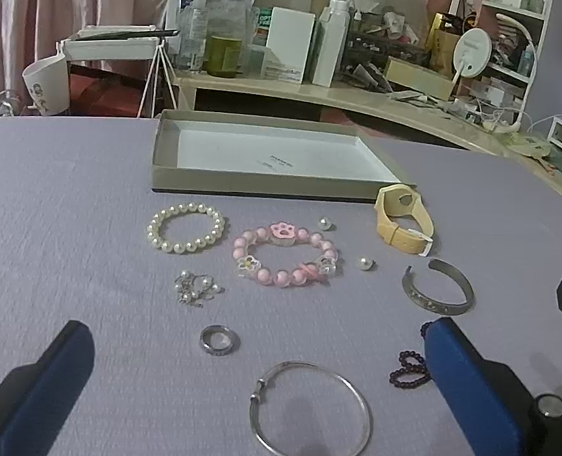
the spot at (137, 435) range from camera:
176 mm.
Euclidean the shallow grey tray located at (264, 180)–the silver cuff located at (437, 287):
195 mm.
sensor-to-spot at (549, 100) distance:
950 mm.
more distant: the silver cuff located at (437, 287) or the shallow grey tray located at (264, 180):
The shallow grey tray.
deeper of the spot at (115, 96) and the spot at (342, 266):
The spot at (115, 96).
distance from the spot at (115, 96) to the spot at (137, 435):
832 mm.
